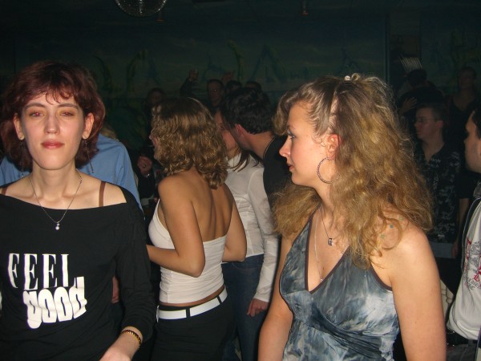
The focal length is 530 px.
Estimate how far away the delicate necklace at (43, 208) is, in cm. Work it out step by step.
Opposite edges: (78, 171), (56, 230)
Physical span ≈ 14.1 cm
Apparent span = √((78 − 56)² + (230 − 171)²) = 63 px
Distance from the camera = focal length × physical span ÷ apparent span = 530 × 14.1 ÷ 63 = 118.6 cm
